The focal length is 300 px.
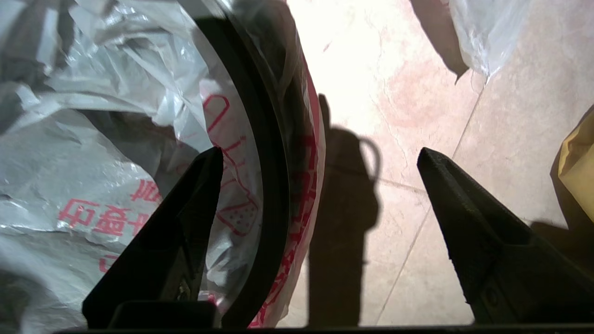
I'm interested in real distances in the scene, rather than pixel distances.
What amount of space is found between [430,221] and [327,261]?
177mm

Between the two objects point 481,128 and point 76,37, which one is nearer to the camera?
point 76,37

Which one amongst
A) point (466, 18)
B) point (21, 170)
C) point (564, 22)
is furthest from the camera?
point (564, 22)

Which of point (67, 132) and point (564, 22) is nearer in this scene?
point (67, 132)

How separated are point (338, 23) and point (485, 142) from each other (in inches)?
10.86

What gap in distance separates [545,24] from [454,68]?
0.412ft

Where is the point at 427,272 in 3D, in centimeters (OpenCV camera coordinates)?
(22.3, 18.2, 50.3)

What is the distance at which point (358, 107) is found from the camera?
41.3cm

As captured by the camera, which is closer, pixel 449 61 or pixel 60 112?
pixel 60 112

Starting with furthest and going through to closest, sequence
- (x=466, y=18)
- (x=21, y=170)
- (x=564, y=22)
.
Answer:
(x=564, y=22), (x=466, y=18), (x=21, y=170)

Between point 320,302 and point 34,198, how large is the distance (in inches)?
17.14

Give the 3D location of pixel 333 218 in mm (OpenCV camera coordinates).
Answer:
(58, 81, 463)

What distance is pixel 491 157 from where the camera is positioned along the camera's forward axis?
0.445 metres

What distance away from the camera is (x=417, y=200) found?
1.514 feet

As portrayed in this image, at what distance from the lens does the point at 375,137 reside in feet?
1.402

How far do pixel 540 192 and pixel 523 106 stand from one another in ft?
0.486

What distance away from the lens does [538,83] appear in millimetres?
413

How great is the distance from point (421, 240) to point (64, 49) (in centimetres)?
50.4

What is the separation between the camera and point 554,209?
47.9 cm

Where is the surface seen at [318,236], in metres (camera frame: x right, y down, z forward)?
(0.035, 0.110, 0.469)

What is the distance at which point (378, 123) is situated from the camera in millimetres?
421

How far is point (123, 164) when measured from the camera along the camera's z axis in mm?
230

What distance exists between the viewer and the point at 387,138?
1.406 feet
